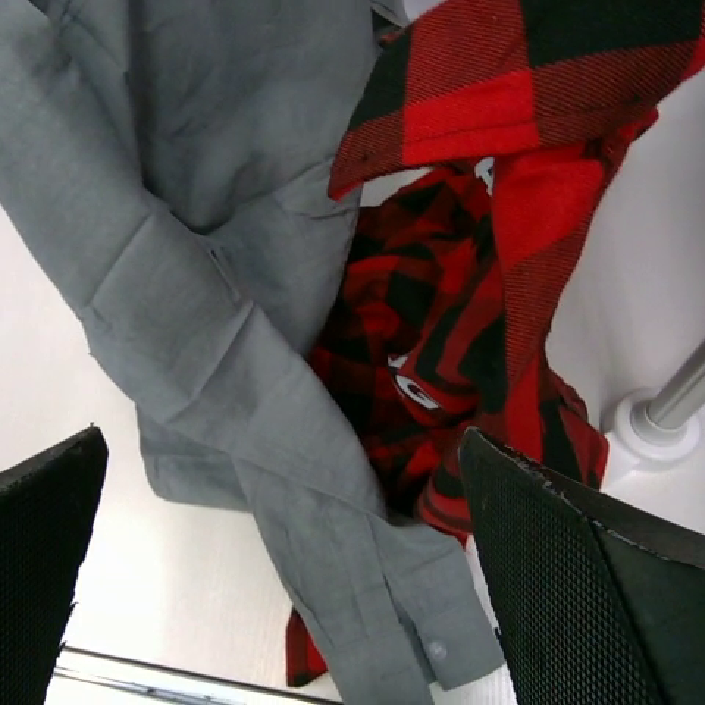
Q1. Quick one: lateral offset from the jaws to the metal post at 702,381? Give it in cm.
A1. right 24.3

Q2. How far past the fingertips, in the pointing direction, is the metal post at 702,381? Give it in cm.
A2. 12.2

